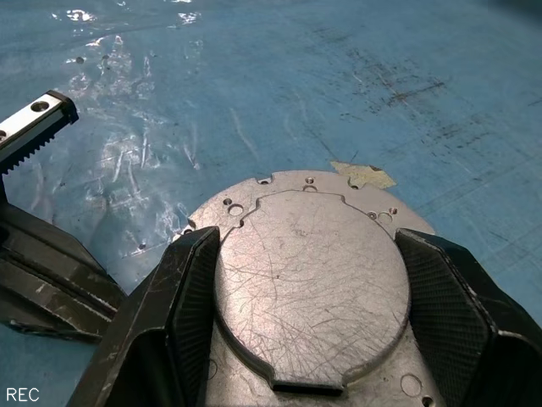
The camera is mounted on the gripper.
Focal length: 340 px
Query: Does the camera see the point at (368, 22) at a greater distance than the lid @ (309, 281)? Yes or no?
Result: Yes.
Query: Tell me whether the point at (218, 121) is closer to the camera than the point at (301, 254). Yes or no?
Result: No.
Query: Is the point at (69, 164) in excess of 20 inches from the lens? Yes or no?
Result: No.
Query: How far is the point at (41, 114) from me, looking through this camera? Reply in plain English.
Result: The image puts the point at (41, 114) at a depth of 5.2 inches.
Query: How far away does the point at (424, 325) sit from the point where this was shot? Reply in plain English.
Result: The distance from the camera to the point at (424, 325) is 3.3 inches.
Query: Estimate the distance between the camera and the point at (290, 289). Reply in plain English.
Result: The image puts the point at (290, 289) at a depth of 3.5 inches.
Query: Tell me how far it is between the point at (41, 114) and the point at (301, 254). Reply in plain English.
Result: Measured in 3D, the distance from the point at (41, 114) to the point at (301, 254) is 4.6 inches.
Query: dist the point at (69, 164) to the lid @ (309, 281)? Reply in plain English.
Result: The point at (69, 164) and the lid @ (309, 281) are 6.0 inches apart.
